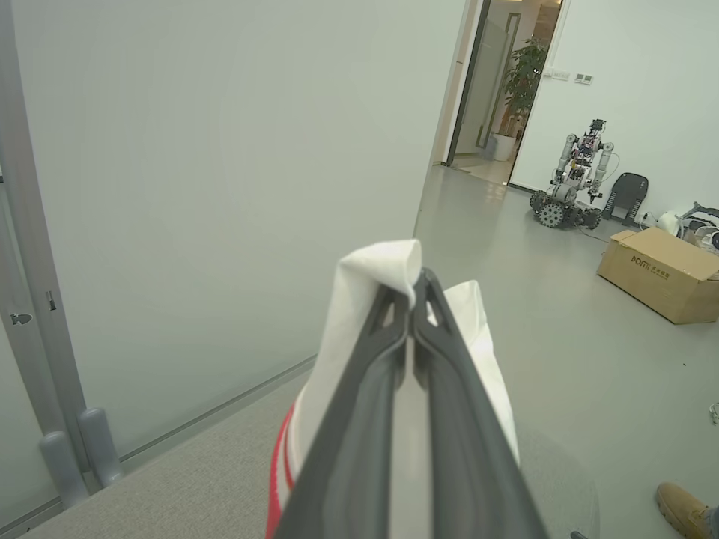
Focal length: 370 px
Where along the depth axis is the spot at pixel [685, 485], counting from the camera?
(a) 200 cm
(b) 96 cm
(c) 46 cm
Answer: (b)
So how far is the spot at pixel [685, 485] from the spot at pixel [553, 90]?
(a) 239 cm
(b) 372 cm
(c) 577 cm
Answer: (b)
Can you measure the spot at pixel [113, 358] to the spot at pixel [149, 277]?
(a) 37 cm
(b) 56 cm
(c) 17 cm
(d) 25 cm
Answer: (c)
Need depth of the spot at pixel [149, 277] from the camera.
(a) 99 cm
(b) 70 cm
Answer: (b)
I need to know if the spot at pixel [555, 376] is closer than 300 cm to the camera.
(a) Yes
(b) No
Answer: (a)
